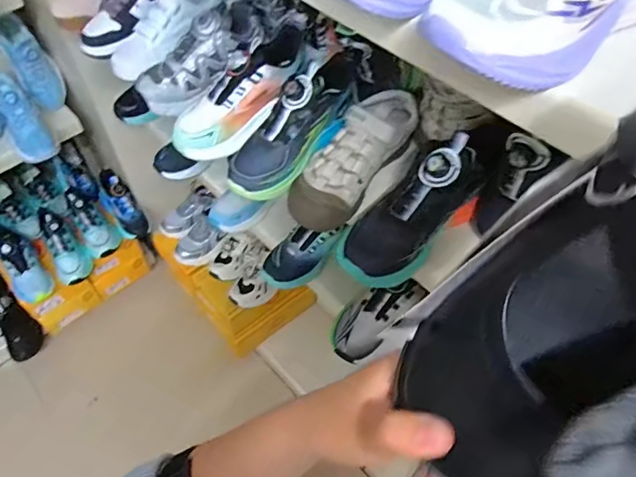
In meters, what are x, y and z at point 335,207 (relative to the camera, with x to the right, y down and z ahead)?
(0.019, -0.038, 0.597)

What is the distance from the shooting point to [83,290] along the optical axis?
1.390 metres

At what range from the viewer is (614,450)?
0.135 meters

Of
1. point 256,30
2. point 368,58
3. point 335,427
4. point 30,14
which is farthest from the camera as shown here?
point 30,14

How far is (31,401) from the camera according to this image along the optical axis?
1.489m

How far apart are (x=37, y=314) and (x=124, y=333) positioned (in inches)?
17.17

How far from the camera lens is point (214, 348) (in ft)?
6.176

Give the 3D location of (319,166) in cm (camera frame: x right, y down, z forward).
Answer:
(-0.2, -9.2, 60.8)

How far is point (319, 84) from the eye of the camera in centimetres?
61.0

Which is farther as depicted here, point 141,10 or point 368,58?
point 141,10

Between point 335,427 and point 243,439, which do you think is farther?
point 243,439

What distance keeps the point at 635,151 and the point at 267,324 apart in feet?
4.105

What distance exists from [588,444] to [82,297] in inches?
60.05

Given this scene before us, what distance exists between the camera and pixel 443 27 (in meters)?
0.318

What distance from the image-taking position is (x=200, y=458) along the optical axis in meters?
0.288

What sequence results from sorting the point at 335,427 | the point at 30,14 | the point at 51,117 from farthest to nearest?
the point at 51,117, the point at 30,14, the point at 335,427

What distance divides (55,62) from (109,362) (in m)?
1.094

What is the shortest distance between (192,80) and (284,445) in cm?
61.4

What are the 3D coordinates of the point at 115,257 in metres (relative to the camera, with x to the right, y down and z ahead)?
(-0.657, 0.066, 1.399)

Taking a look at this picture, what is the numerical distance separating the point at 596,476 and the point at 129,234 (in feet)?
4.675

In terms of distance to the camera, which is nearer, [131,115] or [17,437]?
[131,115]

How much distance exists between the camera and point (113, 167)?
141.6 cm

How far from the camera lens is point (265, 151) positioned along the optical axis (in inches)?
24.73
